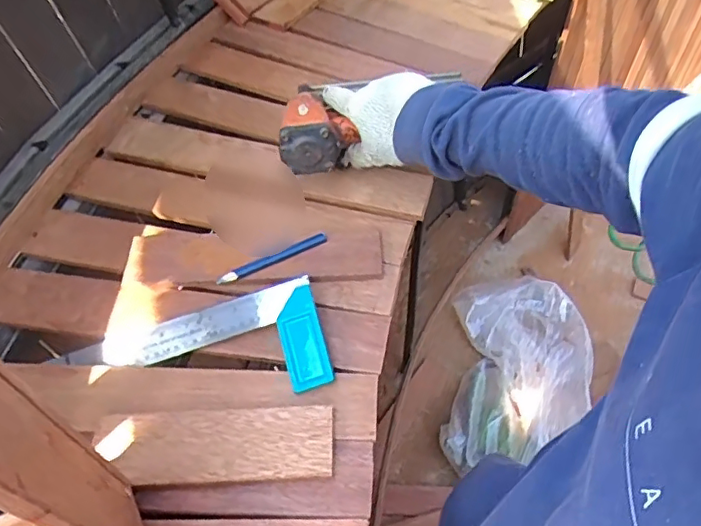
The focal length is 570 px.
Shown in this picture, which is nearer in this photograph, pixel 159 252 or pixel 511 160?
pixel 511 160

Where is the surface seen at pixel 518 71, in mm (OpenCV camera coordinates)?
(542, -617, 1799)

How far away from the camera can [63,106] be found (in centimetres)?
77.9

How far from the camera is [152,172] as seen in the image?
74.1 centimetres

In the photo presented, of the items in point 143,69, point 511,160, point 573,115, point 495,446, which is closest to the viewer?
point 573,115

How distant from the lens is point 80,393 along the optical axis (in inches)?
21.86

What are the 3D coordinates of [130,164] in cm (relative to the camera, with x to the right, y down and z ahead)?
(-28.0, -12.6, 75.2)

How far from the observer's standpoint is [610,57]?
1388mm

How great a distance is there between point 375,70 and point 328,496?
2.040 feet

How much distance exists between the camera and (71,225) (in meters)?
0.69

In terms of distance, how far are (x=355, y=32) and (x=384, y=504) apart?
972 millimetres

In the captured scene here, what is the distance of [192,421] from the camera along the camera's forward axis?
20.55 inches

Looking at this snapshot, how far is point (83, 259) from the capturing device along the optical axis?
2.140ft

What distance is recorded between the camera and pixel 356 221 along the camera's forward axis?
2.184ft

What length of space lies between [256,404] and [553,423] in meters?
0.94

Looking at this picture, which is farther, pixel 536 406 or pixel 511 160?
pixel 536 406

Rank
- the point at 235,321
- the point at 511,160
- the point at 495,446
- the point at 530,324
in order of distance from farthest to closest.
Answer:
the point at 530,324
the point at 495,446
the point at 235,321
the point at 511,160

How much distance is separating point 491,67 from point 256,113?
14.59 inches

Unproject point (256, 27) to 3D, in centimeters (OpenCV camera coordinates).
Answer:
(-15.0, -37.9, 93.2)

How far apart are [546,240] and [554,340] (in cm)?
35.7

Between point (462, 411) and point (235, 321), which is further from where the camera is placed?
point (462, 411)

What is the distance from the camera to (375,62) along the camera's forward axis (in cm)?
86.3

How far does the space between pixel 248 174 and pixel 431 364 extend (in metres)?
0.90
